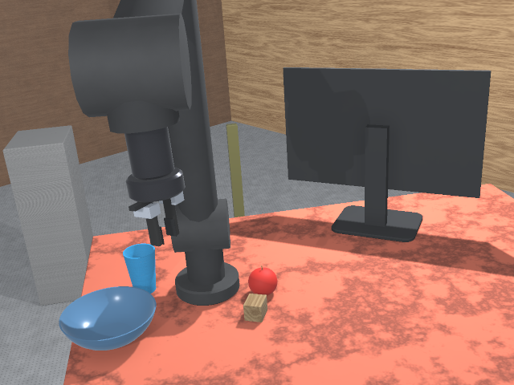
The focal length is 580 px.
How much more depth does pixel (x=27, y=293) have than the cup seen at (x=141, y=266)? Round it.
By about 6 feet.
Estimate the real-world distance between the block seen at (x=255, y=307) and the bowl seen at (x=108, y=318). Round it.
Estimated: 1 foot.
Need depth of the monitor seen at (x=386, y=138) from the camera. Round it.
Around 5 feet.
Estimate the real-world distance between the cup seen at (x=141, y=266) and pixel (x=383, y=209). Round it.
The distance is about 2 feet.
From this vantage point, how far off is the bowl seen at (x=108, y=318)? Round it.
It's roughly 4 feet from the lens.
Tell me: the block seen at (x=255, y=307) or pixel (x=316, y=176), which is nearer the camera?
The closer one is the block seen at (x=255, y=307).
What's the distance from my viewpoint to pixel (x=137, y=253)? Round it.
Its depth is about 4 feet.
